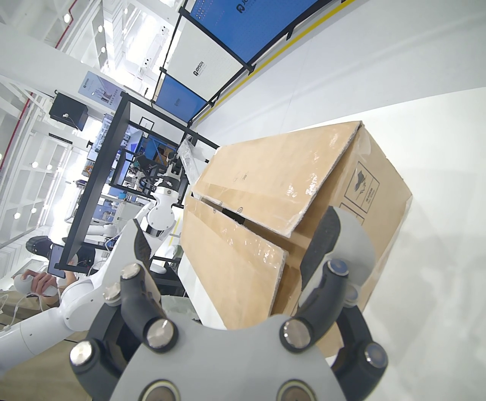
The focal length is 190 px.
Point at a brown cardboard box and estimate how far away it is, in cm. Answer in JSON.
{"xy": [282, 181], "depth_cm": 18.3}
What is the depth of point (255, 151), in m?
0.265
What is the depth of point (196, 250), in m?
0.317
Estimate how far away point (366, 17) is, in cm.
123.8
